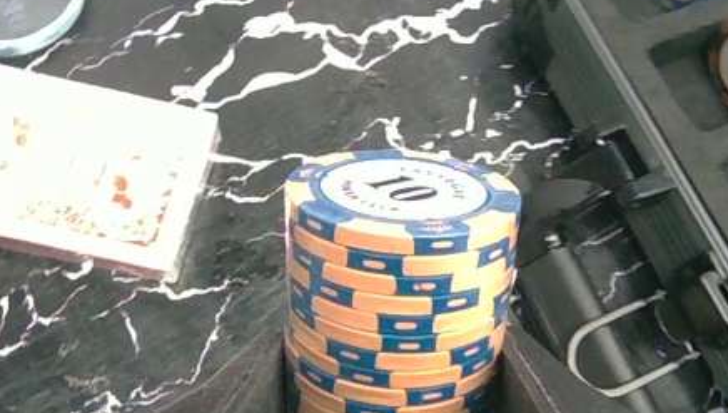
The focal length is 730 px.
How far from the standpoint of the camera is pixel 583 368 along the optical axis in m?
0.255

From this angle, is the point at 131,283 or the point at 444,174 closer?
the point at 444,174

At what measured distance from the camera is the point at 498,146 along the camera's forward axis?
12.31 inches

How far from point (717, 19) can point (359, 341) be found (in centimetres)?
24.2

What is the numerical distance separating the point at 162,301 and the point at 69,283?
3.5cm

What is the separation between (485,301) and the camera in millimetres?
113

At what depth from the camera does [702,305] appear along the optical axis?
0.242 metres

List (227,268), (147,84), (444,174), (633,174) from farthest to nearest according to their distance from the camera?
(147,84), (227,268), (633,174), (444,174)

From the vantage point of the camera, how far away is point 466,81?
12.79 inches

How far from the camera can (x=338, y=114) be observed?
0.312 meters

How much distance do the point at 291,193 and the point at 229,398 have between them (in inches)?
1.33

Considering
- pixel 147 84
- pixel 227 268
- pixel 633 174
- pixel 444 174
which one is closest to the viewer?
pixel 444 174

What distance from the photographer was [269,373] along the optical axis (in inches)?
4.77

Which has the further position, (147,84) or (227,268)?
(147,84)

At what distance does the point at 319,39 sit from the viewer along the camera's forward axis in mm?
326

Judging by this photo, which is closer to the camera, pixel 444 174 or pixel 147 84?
pixel 444 174

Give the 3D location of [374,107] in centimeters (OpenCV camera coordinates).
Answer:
(0.5, -4.2, 31.5)

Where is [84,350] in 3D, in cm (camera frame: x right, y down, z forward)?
(-10.1, 5.2, 26.4)

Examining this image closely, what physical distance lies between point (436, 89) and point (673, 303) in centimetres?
13.5

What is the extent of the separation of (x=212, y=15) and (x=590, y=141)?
171 mm

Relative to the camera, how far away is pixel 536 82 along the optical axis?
1.074 ft

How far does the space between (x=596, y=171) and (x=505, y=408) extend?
0.524ft

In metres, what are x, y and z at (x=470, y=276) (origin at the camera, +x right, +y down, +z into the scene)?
(0.016, 0.011, 0.109)
